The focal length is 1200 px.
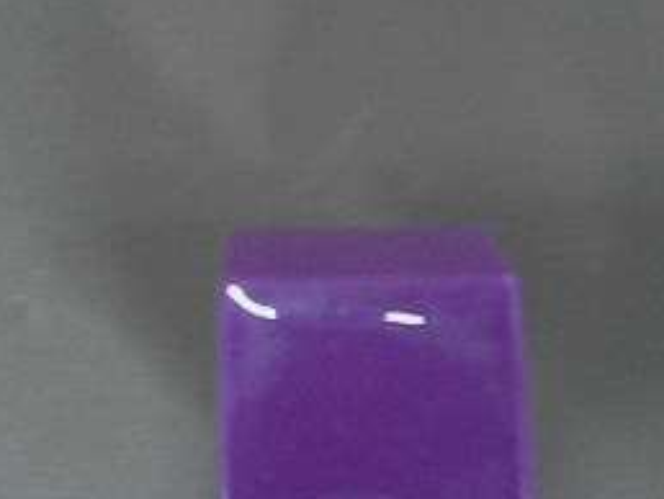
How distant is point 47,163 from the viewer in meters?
0.16

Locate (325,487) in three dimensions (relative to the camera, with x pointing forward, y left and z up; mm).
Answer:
(118, 1, -23)

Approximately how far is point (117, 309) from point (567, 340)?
63 mm

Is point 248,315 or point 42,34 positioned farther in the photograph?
point 42,34

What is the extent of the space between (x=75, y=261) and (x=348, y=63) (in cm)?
4.6

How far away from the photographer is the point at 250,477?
0.12 metres

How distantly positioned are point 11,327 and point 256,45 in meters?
0.05

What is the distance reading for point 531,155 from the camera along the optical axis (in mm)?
163

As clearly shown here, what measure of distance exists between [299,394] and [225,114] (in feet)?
0.17

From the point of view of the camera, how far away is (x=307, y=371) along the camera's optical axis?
0.386ft

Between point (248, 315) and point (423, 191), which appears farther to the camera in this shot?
point (423, 191)

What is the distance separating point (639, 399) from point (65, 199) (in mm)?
85

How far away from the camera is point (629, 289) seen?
168 millimetres

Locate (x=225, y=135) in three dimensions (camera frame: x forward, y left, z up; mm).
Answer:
(159, 14, 15)

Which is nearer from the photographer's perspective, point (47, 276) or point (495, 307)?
point (495, 307)

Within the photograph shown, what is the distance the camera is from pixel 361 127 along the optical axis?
16.0 centimetres

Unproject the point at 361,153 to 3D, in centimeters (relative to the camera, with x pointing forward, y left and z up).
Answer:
(16.1, -0.4, 1.3)

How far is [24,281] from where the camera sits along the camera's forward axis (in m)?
0.16

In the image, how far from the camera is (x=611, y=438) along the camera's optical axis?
17.4cm

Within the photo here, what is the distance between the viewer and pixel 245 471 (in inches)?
4.66
